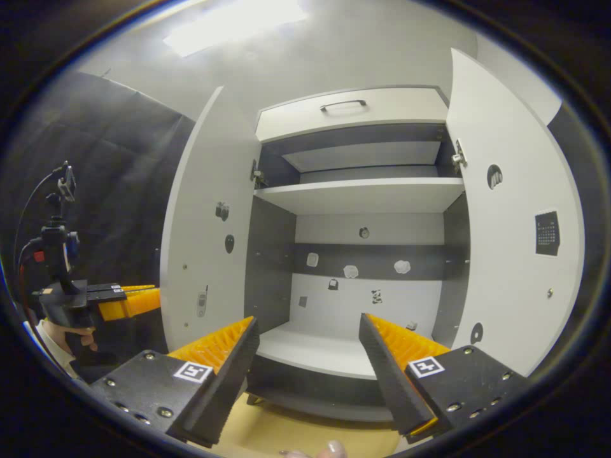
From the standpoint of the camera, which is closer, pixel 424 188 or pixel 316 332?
pixel 424 188

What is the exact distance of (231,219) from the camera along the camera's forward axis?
0.414 metres

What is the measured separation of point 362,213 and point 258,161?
1.177 ft

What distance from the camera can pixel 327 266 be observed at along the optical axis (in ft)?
2.109

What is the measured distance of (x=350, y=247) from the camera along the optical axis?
0.622m

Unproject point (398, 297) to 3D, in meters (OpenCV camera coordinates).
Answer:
(0.277, 0.230, 0.532)

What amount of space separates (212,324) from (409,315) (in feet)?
1.754

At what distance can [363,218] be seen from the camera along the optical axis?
620 mm

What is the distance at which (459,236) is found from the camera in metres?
0.357

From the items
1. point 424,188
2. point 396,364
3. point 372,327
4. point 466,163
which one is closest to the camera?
point 396,364

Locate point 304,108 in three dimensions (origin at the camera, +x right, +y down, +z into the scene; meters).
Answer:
(-0.003, -0.373, 0.465)

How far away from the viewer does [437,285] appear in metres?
0.488

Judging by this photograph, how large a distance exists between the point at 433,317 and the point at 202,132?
0.801m

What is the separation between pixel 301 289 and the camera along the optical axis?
0.664 metres

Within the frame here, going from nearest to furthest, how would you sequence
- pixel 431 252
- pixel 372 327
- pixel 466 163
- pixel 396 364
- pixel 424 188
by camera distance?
1. pixel 396 364
2. pixel 372 327
3. pixel 466 163
4. pixel 424 188
5. pixel 431 252

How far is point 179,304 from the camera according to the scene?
269mm

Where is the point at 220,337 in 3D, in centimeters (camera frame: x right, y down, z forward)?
(-5.4, 7.7, 10.3)

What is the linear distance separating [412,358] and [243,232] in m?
0.432

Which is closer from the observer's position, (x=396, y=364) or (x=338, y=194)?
(x=396, y=364)

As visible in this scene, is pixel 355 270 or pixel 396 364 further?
pixel 355 270

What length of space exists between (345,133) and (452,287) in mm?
501

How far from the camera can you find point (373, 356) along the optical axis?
99 mm

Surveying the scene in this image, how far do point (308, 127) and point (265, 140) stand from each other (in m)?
0.129
